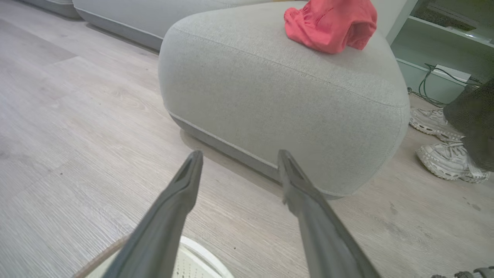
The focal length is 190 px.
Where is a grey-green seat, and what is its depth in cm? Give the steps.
Position in the image: (270, 97)
Edges: (162, 40), (404, 136)
Span in pixels = √((404 − 162)² + (136 − 40)²) = 260 px
Actual span ≈ 56.6 cm
Depth = focal length × actual span / span in pixels = 190 × 56.6 / 260 = 41.4 cm
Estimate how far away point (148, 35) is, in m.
1.026
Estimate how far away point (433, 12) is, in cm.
118.9
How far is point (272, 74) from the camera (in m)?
0.371
